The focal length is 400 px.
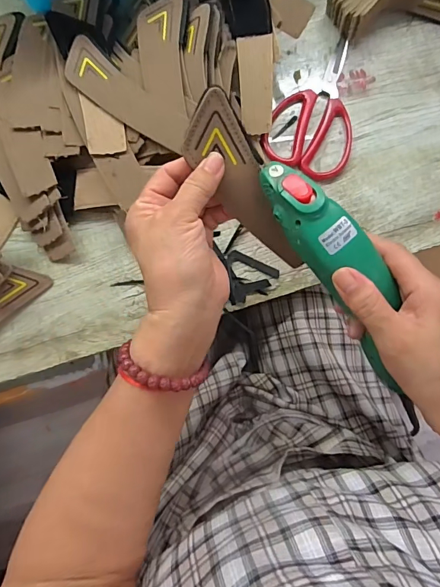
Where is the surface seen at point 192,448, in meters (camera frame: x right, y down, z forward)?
(-0.027, 0.159, 0.440)

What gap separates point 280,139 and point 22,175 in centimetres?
27.2

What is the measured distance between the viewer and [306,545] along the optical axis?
0.710 ft

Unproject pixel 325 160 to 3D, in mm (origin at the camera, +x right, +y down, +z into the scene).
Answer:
(121, -153, 444)

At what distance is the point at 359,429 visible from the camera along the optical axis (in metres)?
0.44

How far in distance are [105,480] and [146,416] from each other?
0.152 ft

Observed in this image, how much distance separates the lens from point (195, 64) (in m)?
0.39

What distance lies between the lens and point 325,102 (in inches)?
17.62

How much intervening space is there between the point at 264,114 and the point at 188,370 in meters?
0.29

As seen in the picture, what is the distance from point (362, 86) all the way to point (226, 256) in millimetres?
268

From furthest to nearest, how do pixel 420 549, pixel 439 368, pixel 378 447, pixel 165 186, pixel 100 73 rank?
pixel 378 447 > pixel 100 73 > pixel 165 186 > pixel 439 368 > pixel 420 549

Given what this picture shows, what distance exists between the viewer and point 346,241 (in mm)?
263

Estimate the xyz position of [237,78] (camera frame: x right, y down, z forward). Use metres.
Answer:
(0.020, -0.236, 0.424)

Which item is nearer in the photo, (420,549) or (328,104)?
(420,549)

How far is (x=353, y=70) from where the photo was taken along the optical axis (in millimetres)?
460

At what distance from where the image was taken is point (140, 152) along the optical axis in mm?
399

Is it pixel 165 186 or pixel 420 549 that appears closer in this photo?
pixel 420 549

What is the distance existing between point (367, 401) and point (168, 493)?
220 mm

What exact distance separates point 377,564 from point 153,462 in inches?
5.61

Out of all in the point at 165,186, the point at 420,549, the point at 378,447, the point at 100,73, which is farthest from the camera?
the point at 378,447

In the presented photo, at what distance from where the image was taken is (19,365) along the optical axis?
16.41 inches

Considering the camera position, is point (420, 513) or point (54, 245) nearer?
point (420, 513)

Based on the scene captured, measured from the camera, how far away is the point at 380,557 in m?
0.21
